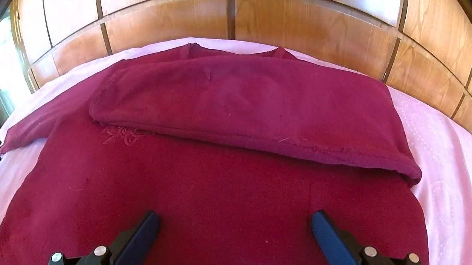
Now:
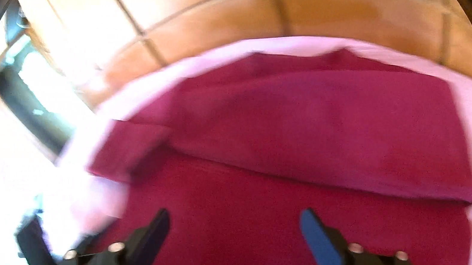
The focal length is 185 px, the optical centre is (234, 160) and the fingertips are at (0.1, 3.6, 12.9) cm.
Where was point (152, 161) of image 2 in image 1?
[68, 129]
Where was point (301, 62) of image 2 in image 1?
[236, 55]
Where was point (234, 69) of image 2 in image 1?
[169, 53]
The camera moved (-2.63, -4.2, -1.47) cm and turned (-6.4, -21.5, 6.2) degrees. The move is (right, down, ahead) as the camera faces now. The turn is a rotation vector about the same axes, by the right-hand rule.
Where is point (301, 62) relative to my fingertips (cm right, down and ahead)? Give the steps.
In image 1: (236, 55)
Lens distortion: large, but it mostly cancels out here
Corrected for the turn = (236, 55) rotated by (6.4, 21.5, -6.2) degrees = (297, 13)
Parallax in y = 13 - 62 = -49 px
Pixels from centre = 13 - 160 = -147 px
Depth = (focal length * move down - pixels from centre * move ahead) / parallax = (185 * (-4.2) - (-147) * (-1.47)) / (-49) = (-777 - 216.09) / (-49) = -993.09 / (-49) = 20.3 cm
Right of the camera: about 8.7 cm
Down from the camera: about -12.8 cm
Offset = (right, down, depth) - fingertips = (8.7, -12.8, 20.3) - (0.1, 3.6, 12.9) = (8.6, -16.4, 7.4) cm
Would closing now pinch that exact spot? no
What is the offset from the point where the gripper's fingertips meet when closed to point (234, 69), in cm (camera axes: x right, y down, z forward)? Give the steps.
In image 1: (169, 53)
Lens distortion: too large to triangulate
Estimated depth: about 24.4 cm
Right of the camera: about 0.0 cm
Down from the camera: about -13.1 cm
Offset = (right, down, depth) - fingertips = (0.0, -13.1, 24.4) - (0.1, 3.6, 12.9) = (-0.1, -16.7, 11.5) cm
Would closing now pinch that exact spot? no
